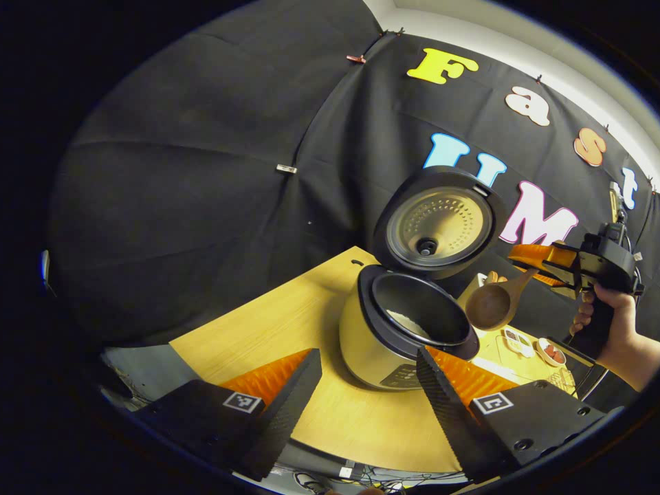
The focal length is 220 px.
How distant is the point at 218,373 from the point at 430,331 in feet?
1.354

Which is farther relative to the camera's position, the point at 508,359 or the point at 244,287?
the point at 244,287

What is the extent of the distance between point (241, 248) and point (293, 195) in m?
0.342

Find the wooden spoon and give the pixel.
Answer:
(496, 302)

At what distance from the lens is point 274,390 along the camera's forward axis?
85mm

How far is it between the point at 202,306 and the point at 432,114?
1.351 m

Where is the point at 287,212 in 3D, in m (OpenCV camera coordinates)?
(-0.196, -0.178, 0.961)

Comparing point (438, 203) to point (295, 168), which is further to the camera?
point (295, 168)

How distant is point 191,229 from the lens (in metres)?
0.646

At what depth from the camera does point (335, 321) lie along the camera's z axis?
1.472ft

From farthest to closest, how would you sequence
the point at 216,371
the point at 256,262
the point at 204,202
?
the point at 256,262, the point at 204,202, the point at 216,371

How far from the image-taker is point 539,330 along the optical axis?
62.5cm

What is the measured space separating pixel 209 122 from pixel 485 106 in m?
1.047

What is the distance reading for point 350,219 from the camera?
919 millimetres

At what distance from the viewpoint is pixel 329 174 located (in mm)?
897

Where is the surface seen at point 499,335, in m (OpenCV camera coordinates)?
(0.584, 0.363, 0.545)

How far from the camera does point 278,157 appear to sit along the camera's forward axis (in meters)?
0.809

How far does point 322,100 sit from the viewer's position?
775 mm

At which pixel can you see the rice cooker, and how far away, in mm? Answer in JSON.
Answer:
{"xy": [372, 344], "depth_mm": 257}
